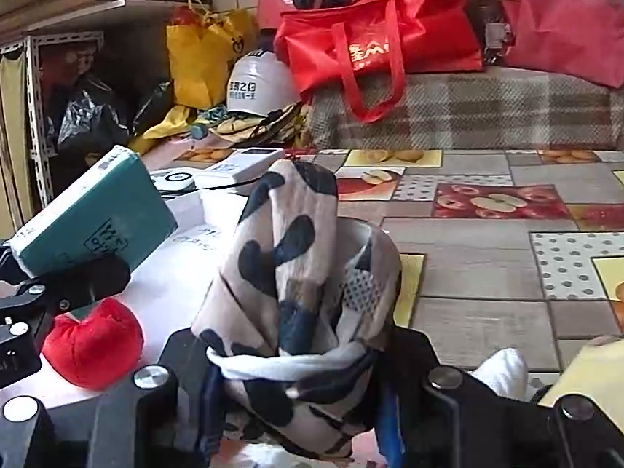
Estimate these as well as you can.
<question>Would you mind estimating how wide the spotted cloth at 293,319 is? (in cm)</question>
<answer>The spotted cloth at 293,319: about 3.8cm.</answer>
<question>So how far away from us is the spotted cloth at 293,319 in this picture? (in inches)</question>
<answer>Approximately 3.2in.</answer>
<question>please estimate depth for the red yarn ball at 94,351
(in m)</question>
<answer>0.226m.</answer>
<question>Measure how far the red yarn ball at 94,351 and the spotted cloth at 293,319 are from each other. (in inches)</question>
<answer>About 7.9in apart.</answer>
